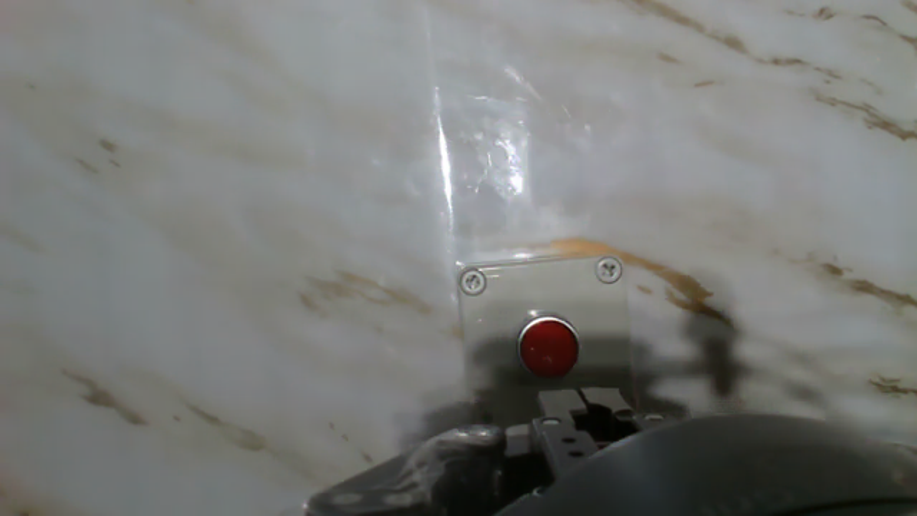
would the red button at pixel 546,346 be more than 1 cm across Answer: yes
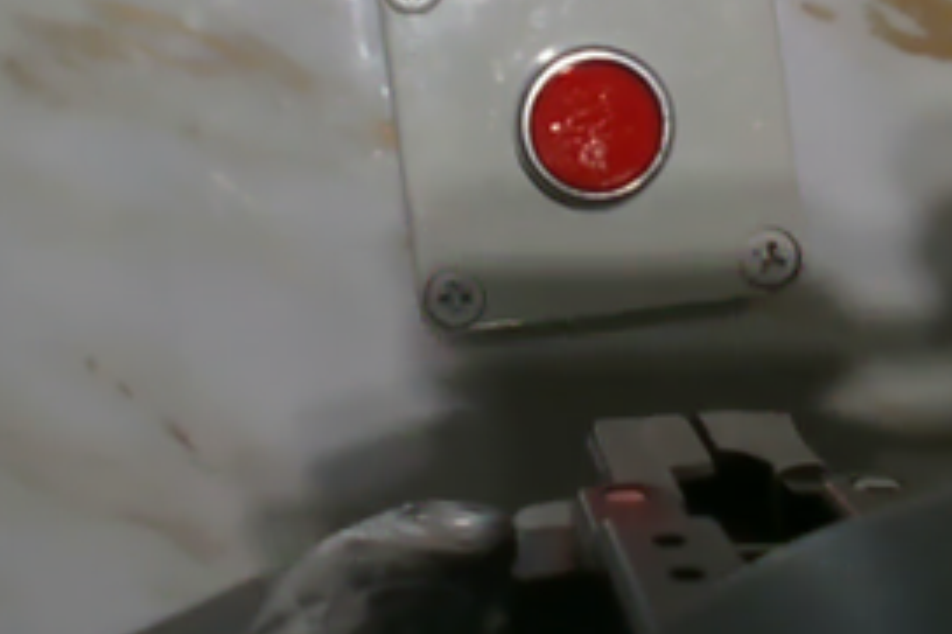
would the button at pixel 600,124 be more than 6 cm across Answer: no
